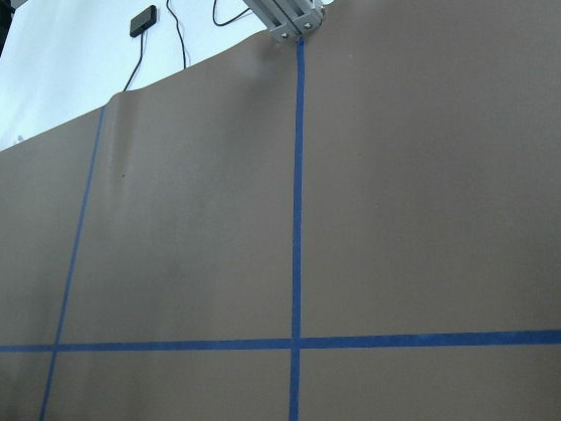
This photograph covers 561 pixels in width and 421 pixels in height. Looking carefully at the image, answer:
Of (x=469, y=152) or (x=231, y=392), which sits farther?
(x=231, y=392)

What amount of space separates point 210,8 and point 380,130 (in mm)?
585

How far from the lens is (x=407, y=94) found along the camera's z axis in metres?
0.467

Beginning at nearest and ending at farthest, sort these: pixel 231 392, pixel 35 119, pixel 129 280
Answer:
pixel 231 392, pixel 129 280, pixel 35 119

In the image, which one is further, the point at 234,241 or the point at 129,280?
the point at 129,280

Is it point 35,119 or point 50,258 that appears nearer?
point 50,258

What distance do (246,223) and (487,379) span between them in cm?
29.1

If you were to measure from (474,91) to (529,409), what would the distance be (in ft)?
0.889

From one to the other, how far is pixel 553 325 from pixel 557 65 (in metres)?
0.218

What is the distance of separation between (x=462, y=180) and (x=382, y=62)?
0.167 meters

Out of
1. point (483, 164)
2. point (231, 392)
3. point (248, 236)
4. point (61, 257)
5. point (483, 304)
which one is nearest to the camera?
point (483, 304)

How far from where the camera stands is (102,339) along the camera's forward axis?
60.8 centimetres

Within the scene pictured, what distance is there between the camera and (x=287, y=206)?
0.508m

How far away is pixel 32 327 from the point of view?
70.8 centimetres

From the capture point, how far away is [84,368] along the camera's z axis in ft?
1.999

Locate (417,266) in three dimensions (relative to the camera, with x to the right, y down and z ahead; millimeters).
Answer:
(120, 49, 405)

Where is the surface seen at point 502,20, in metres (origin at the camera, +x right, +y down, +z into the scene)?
(0.208, -0.179, 0.434)

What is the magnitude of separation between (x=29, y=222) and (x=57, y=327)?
236 mm

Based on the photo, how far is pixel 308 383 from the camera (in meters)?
0.428

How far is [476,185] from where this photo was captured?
0.400 metres

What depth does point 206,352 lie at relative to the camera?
0.505m

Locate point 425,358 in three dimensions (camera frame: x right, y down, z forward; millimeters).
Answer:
(119, 121, 377)

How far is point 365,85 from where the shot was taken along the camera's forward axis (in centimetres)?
50.0
